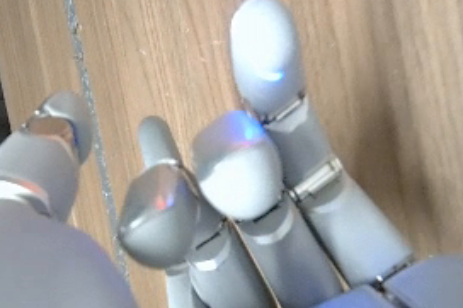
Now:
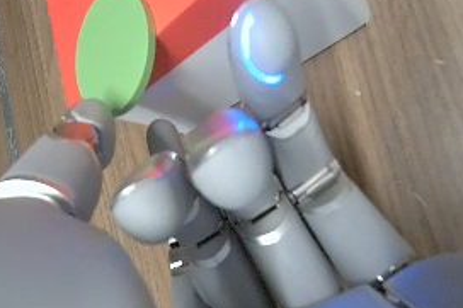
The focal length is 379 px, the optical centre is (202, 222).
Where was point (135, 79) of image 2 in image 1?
out of view
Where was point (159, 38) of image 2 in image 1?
out of view
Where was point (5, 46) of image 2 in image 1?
out of view
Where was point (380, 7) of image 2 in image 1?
out of view
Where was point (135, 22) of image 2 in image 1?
out of view
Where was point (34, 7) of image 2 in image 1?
out of view
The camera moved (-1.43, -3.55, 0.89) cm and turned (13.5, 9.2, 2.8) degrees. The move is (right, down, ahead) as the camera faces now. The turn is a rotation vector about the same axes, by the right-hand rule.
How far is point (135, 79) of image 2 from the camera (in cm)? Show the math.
Same point in image 1: out of view, so can't triangulate
Estimated depth ≈ 11.9 cm
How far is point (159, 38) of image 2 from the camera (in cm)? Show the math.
Same point in image 1: out of view, so can't triangulate
Estimated depth ≈ 12.8 cm
